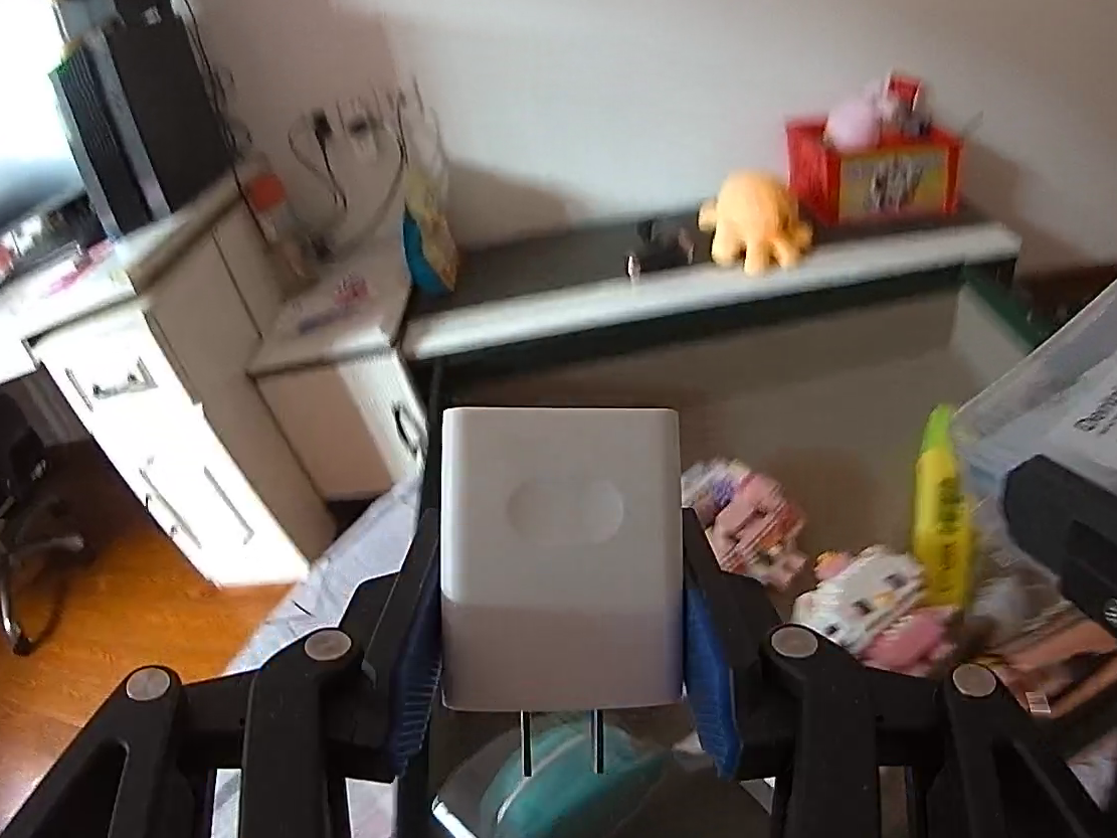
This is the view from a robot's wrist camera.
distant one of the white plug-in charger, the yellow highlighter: yellow highlighter
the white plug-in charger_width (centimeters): 4
